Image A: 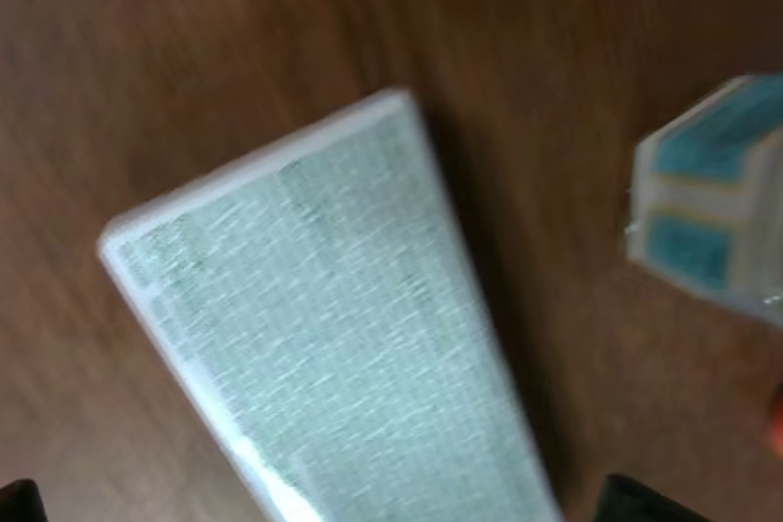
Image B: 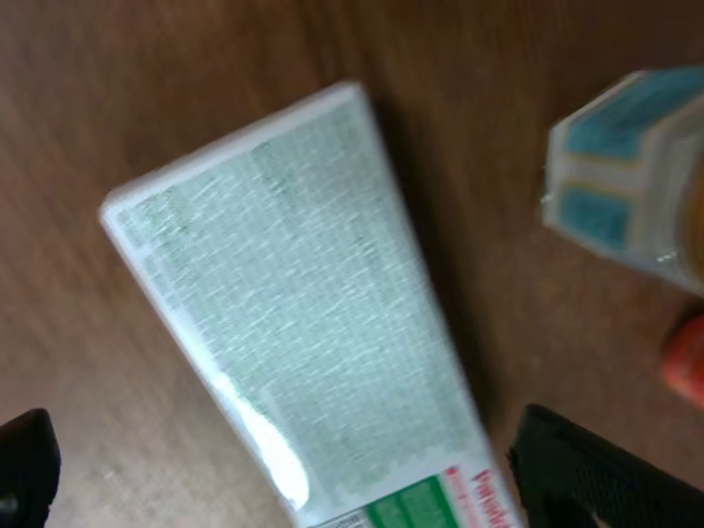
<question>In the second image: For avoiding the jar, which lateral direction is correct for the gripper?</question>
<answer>Left.</answer>
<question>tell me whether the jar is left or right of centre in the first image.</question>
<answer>Right.</answer>
